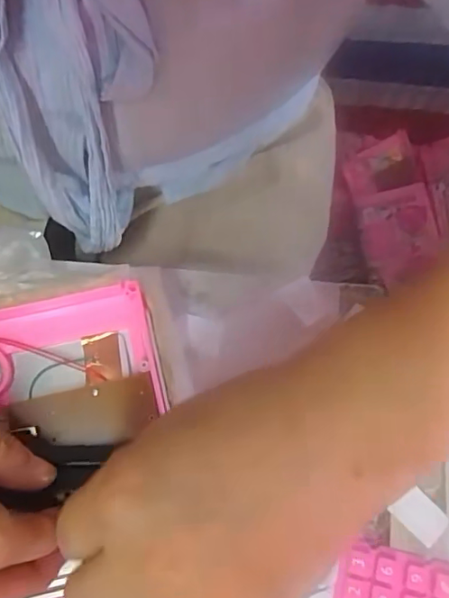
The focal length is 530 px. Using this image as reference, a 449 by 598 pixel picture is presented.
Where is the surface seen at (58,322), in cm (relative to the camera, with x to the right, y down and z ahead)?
(-9.0, 1.4, 28.3)

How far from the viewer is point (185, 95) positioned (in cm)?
25.6

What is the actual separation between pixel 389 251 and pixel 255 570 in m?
0.888

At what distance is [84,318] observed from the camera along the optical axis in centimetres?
28.5

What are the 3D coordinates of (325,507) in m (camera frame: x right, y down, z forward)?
(0.031, 0.065, 0.162)

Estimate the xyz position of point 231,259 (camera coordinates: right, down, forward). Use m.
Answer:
(0.004, -0.027, 0.385)

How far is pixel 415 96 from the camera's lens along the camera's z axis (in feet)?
3.238

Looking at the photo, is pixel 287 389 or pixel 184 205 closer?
pixel 287 389

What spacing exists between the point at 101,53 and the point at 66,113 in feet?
0.122

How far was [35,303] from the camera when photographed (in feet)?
0.923

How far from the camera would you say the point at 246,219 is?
1.284 feet

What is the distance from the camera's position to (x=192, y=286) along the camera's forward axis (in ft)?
1.073

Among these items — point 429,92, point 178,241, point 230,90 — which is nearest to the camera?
point 230,90

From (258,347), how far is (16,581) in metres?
0.181

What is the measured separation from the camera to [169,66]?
0.776 feet

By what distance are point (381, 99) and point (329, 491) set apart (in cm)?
97.1

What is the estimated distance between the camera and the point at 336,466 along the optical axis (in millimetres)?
163

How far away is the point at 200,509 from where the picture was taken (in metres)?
0.148

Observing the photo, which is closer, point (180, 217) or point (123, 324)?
point (123, 324)

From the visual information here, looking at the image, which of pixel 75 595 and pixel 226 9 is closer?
pixel 75 595

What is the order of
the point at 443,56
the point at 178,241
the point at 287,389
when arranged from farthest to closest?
1. the point at 443,56
2. the point at 178,241
3. the point at 287,389

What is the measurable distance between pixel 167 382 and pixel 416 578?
16.3 cm

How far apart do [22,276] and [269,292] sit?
0.144m
